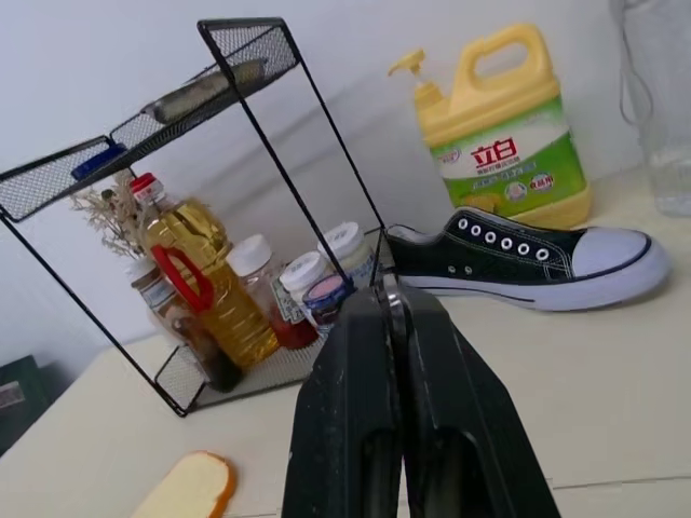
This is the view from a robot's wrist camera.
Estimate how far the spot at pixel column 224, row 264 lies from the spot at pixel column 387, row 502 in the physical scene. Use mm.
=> ~493 millimetres.
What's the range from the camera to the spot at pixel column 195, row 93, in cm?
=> ~38.2 centimetres.
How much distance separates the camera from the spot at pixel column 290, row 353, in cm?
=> ~54.8 centimetres.
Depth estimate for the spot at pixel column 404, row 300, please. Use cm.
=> ~8.4 centimetres.
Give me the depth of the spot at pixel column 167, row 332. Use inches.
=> ~21.0 inches.
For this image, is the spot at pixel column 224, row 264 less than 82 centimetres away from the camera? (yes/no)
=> Yes.
